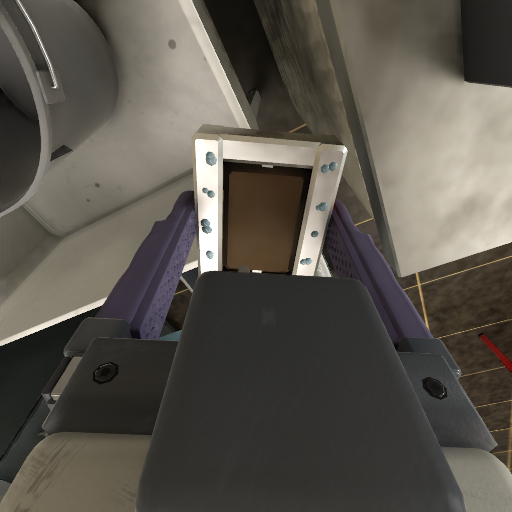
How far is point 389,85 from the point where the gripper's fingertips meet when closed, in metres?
0.107

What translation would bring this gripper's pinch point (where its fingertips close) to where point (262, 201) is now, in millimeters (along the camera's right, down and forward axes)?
(0, 0, -23)

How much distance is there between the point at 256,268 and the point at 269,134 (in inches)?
2.90

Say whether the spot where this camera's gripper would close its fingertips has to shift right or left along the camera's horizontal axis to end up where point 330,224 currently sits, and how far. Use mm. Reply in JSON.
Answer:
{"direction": "right", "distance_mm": 35}

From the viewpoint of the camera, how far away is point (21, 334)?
0.366m

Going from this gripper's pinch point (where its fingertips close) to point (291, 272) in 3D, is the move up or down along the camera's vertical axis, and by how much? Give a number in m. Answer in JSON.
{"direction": "down", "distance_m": 0.038}

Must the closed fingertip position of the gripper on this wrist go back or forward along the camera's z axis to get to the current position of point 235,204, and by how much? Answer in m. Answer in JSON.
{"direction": "back", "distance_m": 0.022}

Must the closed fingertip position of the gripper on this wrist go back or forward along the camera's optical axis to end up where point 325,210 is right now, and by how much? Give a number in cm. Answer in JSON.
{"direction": "back", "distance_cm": 2.4}

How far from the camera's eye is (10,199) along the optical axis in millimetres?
329

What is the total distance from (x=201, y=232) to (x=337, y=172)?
7.4 cm

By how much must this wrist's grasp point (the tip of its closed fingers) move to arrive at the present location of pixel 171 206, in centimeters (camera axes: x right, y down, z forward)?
(-14.1, -5.3, 29.5)

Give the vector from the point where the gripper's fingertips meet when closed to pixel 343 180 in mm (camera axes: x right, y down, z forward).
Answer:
(346, -273, 961)

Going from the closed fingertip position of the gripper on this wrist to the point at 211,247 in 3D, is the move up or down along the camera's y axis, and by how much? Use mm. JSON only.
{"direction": "down", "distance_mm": 23}

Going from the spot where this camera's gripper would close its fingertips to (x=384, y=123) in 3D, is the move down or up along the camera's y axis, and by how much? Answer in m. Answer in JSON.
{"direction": "up", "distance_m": 0.057}

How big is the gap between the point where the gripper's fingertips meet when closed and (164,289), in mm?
85

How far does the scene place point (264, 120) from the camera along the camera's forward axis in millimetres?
1004

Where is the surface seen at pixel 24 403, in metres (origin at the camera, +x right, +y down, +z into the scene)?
(-0.698, 0.445, 0.853)

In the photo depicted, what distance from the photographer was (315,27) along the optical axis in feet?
0.668

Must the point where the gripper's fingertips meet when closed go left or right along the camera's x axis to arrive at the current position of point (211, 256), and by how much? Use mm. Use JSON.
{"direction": "left", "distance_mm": 28}

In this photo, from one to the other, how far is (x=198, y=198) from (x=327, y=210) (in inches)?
2.54
